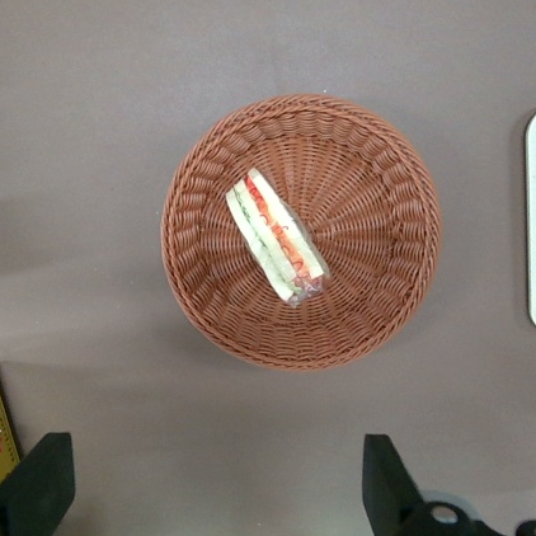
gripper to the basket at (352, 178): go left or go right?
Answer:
Right.
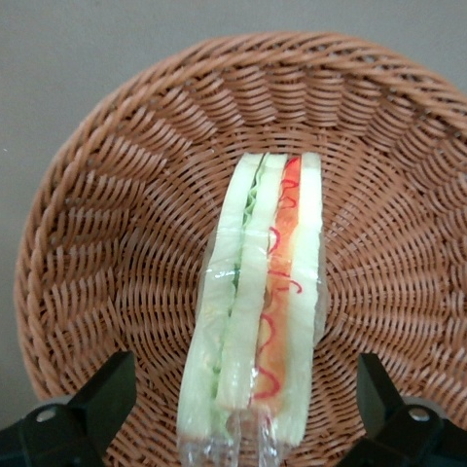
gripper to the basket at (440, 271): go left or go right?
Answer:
Right.
